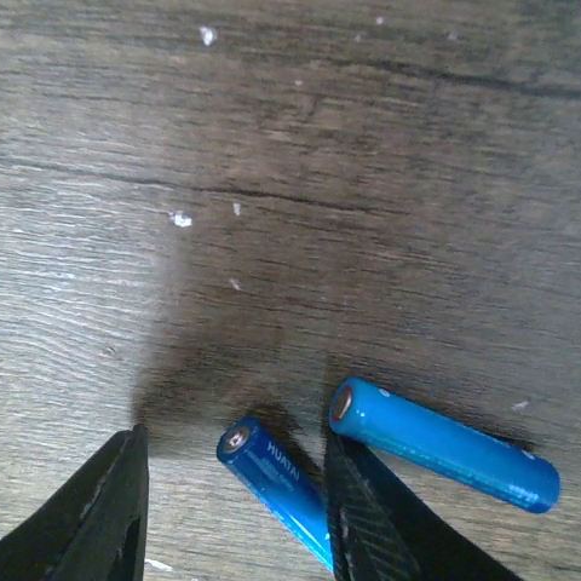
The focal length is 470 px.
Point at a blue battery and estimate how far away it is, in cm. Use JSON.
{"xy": [370, 416], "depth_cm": 8.0}
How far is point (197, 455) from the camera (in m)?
0.101
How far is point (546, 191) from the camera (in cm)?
7.0
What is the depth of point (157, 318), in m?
0.086
